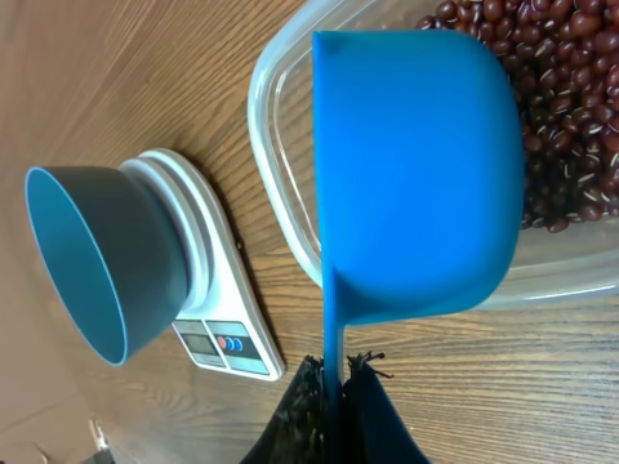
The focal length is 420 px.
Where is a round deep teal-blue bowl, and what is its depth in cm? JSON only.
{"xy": [108, 244], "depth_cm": 27.5}
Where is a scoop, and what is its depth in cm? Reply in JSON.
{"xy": [418, 143], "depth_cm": 9.0}
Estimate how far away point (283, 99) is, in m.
0.179
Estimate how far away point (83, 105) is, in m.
0.475
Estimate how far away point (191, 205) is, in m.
0.327
